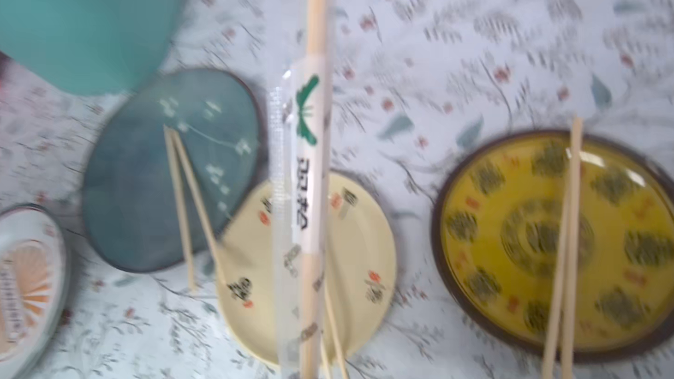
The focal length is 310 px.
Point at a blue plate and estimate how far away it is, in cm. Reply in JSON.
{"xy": [199, 101], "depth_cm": 34.3}
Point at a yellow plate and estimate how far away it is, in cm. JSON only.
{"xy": [497, 209], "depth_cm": 23.1}
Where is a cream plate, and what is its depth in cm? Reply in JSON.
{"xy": [2, 291], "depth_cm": 35.1}
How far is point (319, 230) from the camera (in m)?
0.096
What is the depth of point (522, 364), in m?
0.203
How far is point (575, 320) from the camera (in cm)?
19.8
